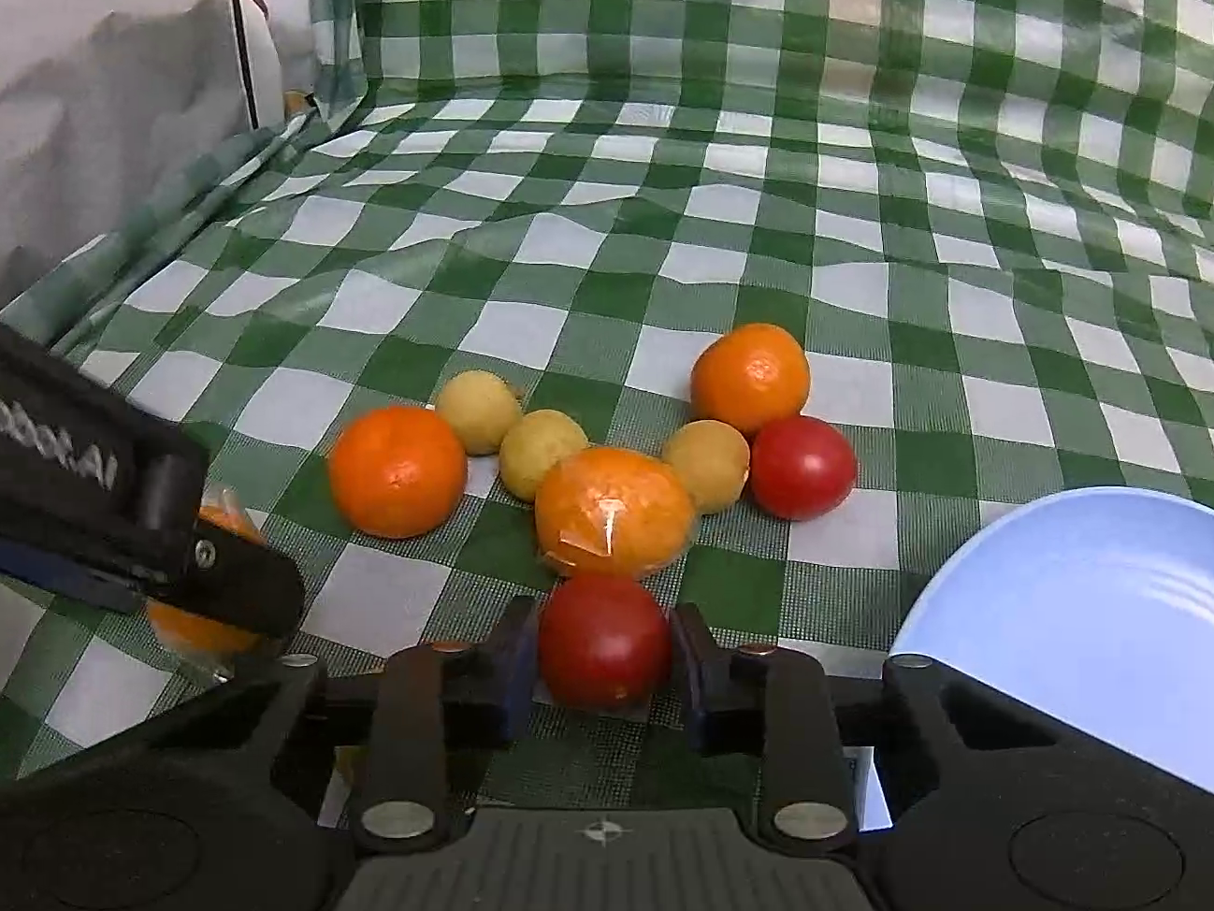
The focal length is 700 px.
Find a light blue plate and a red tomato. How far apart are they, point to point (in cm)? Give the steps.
Light blue plate: at (1155, 669), depth ≈ 14.8 cm
Red tomato: at (605, 641), depth ≈ 13.2 cm
Difference in the image plane ≈ 16.0 cm
Depth difference = 14.8 - 13.2 = 1.6 cm
Total distance = √(difference in the image plane² + depth difference²) = √(16.0² + 1.6²) = 16.1 cm
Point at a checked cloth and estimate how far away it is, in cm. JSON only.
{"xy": [800, 14], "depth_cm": 36.4}
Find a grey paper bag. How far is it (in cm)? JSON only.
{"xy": [51, 108], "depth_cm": 22.4}
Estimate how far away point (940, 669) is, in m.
0.087
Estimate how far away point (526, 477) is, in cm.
19.5
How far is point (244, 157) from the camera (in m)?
0.356
